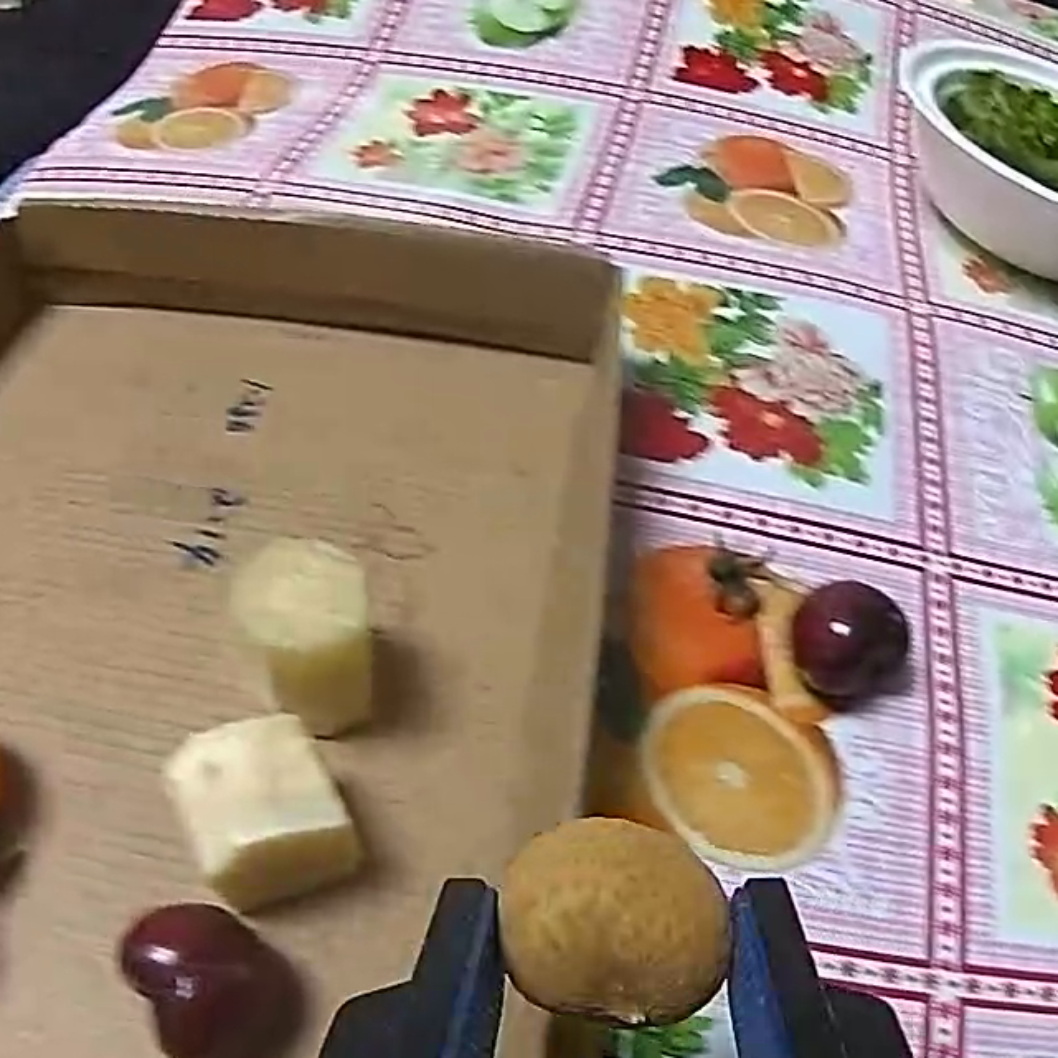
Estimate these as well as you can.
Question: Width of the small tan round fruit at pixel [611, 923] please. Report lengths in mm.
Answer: 27

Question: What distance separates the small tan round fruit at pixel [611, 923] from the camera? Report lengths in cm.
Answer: 11.1

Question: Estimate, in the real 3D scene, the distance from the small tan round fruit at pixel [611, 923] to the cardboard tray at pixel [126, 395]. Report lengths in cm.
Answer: 23.8

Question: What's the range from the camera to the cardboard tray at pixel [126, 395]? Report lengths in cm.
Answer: 27.0

